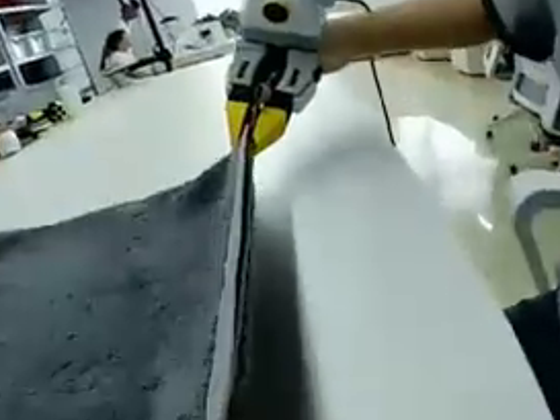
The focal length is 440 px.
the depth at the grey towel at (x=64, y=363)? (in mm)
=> 208mm
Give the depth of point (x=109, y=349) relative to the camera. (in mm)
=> 209mm
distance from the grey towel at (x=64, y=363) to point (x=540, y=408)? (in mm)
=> 245mm
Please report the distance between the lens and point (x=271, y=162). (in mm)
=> 462mm
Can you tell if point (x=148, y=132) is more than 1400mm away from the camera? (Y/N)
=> N
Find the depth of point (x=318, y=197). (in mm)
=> 366mm
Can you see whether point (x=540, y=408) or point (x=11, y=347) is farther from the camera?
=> point (x=11, y=347)
